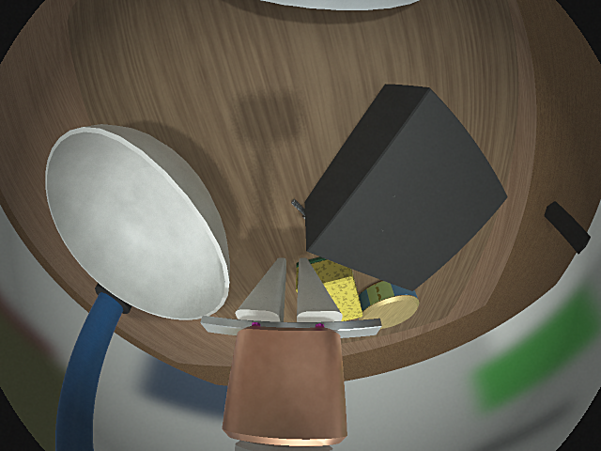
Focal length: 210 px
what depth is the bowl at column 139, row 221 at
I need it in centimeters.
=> About 18.6 centimeters
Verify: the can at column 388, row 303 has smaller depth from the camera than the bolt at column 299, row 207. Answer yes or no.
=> No
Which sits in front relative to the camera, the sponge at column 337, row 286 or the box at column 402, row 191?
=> The box
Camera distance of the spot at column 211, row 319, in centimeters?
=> About 11.0 centimeters
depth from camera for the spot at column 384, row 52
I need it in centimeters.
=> About 10.5 centimeters
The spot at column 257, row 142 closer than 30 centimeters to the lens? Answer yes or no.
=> Yes
